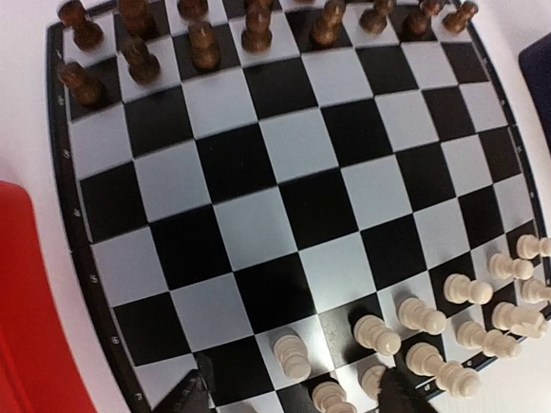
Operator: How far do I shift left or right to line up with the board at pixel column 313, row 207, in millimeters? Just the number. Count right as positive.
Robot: 9
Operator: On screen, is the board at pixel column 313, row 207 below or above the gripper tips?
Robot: above
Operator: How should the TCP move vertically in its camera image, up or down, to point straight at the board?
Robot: up
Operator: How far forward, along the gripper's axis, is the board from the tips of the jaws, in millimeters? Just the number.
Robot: 79
